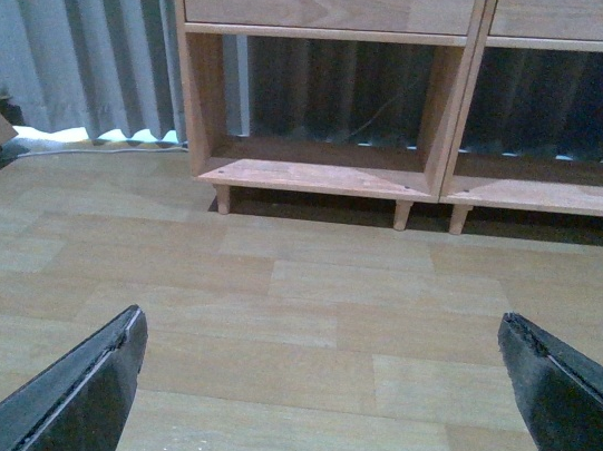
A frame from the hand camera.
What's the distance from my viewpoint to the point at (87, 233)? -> roughly 106.5 cm
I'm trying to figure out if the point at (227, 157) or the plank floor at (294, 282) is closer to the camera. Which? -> the plank floor at (294, 282)
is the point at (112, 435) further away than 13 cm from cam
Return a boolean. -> false
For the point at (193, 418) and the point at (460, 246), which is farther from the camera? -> the point at (460, 246)
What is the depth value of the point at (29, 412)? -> roughly 6.5 cm
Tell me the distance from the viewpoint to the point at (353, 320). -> roughly 86.0 cm
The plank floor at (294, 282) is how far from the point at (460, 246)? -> roughly 42.3 cm
